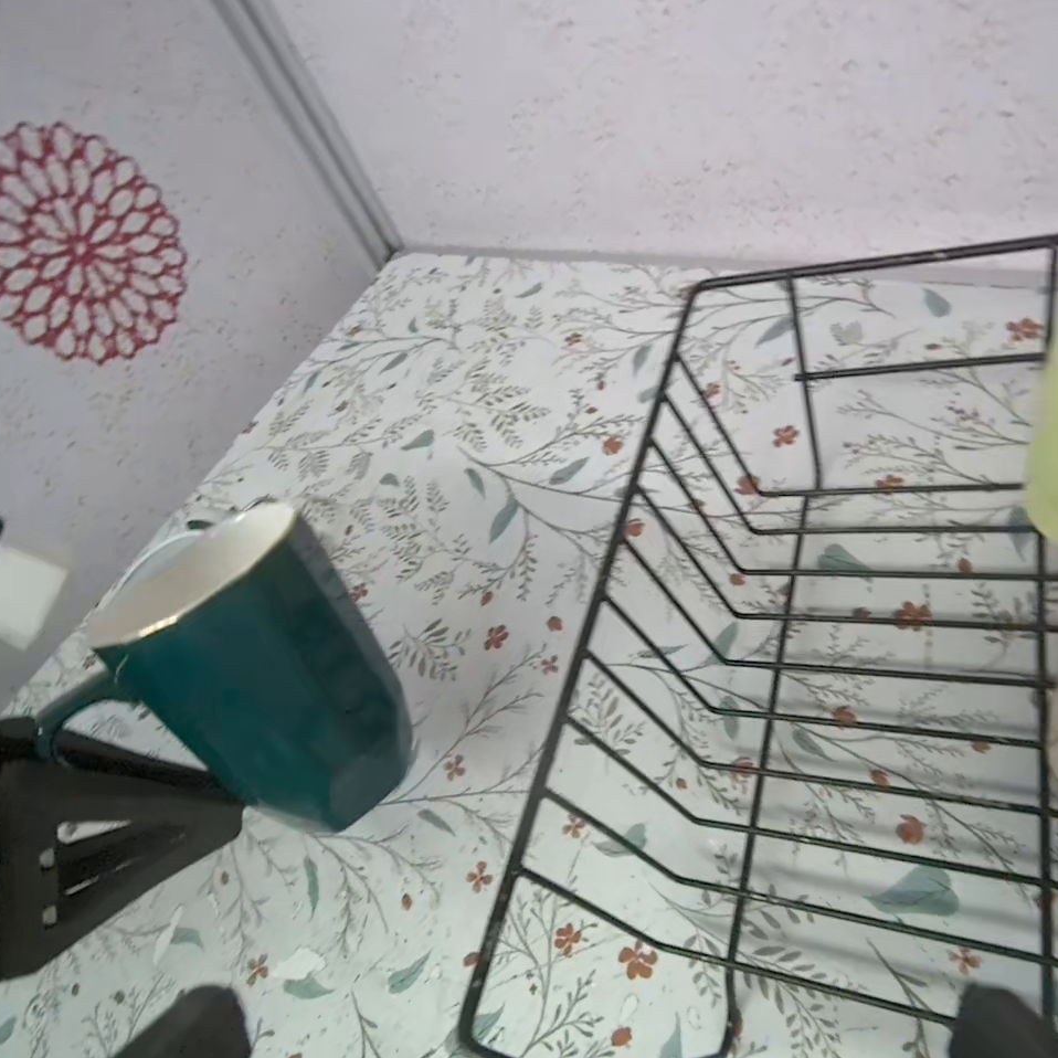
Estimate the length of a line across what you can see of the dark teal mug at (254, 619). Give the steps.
Physical span ≈ 9.7 cm
Edges: (214, 774), (284, 504)
Span in the image = √((284 − 214)² + (774 − 504)²) = 279 px
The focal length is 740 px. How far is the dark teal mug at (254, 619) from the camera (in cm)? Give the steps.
Depth = focal length × physical span / span in the image = 740 × 9.7 / 279 = 25.7 cm
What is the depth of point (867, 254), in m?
0.536
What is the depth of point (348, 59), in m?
0.657
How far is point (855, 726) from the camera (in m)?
0.344
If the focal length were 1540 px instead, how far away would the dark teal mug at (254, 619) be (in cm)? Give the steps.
Depth = focal length × physical span / span in the image = 1540 × 9.7 / 279 = 53.5 cm
